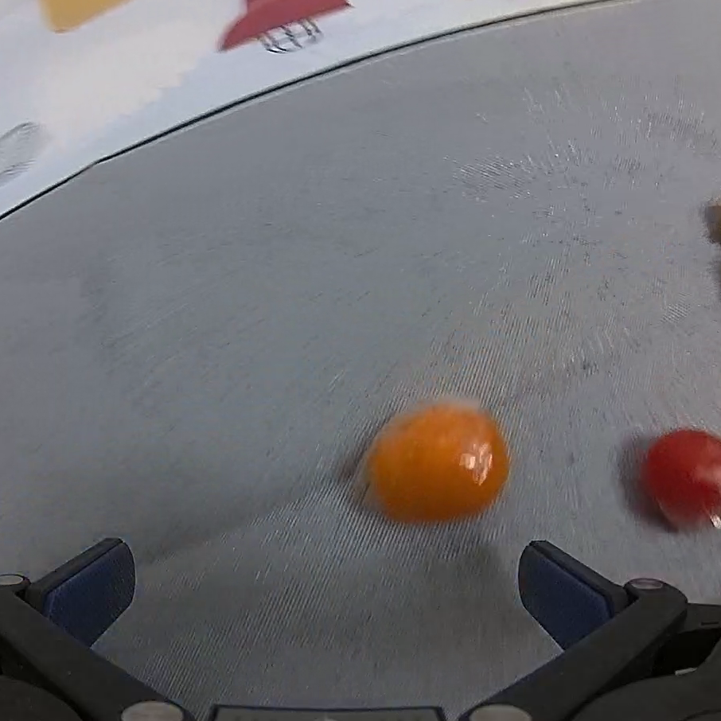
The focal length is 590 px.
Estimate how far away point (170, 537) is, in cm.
18.9
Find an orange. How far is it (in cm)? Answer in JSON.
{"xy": [438, 461], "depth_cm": 16.0}
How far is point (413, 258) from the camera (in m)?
0.216
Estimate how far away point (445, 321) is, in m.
0.204
